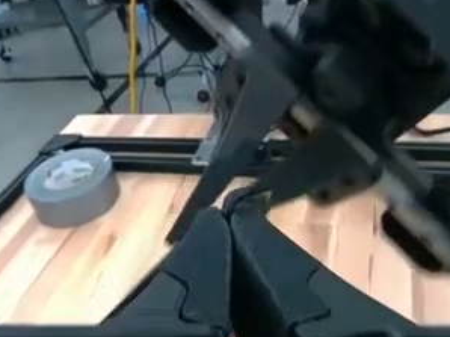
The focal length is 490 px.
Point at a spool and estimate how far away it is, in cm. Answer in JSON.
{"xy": [71, 188], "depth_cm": 71.0}
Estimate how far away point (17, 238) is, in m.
0.71
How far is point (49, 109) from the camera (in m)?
2.88
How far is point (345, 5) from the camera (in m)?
0.18
